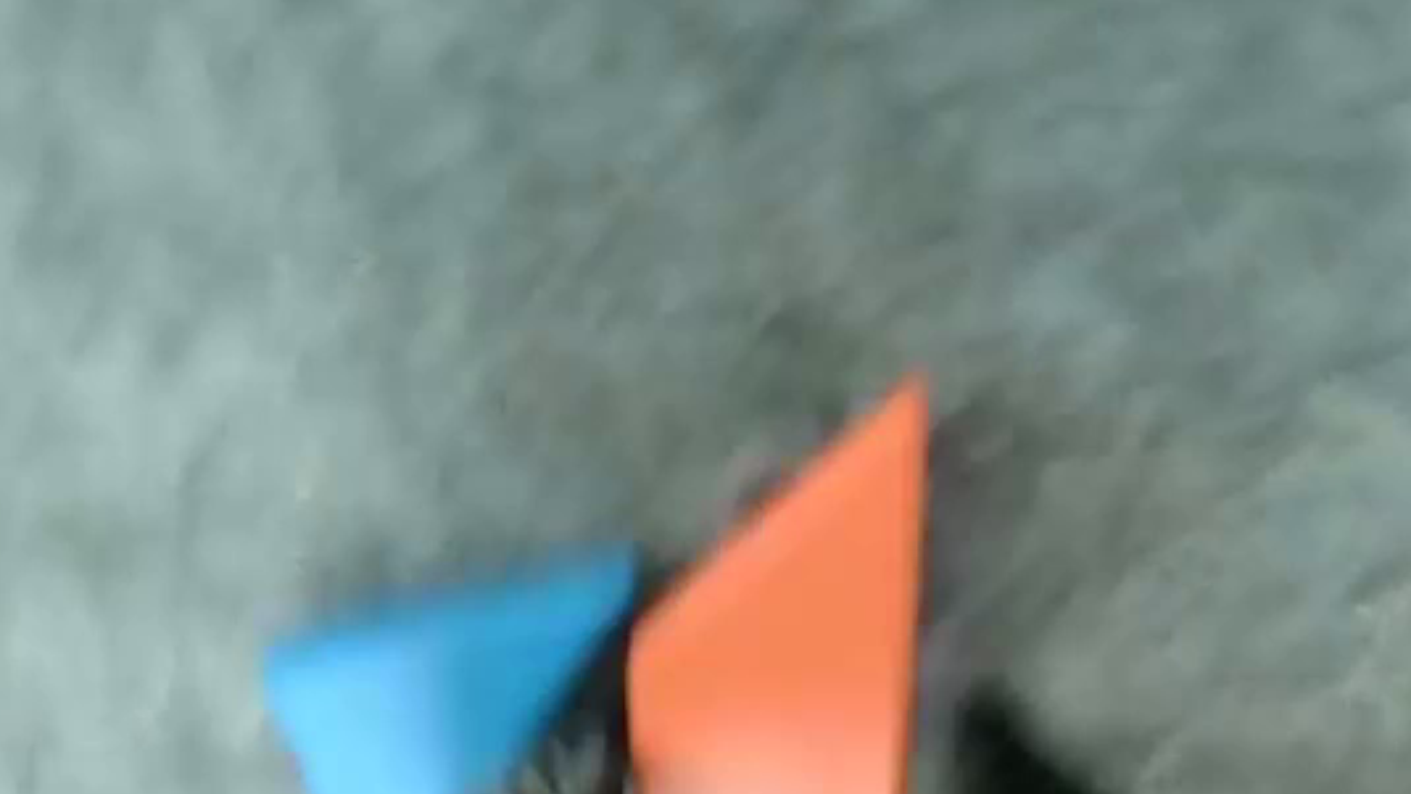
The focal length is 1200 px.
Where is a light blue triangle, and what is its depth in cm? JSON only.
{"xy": [431, 702], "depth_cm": 10.4}
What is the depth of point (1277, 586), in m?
0.109
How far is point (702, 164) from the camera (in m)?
0.092
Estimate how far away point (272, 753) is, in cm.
11.7
